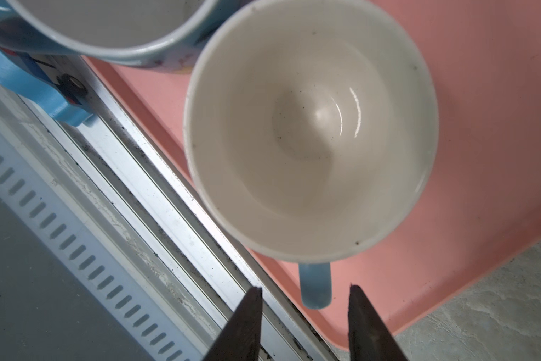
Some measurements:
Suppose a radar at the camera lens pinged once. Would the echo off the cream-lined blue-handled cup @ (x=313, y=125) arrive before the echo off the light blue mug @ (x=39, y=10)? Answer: No
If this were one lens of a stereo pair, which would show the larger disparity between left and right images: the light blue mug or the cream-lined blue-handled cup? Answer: The light blue mug
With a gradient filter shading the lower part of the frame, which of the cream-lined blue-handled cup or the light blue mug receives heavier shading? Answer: The cream-lined blue-handled cup
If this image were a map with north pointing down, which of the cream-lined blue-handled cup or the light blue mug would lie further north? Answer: The cream-lined blue-handled cup
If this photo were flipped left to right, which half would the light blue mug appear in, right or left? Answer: Right
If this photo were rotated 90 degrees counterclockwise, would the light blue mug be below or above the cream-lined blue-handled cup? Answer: Below
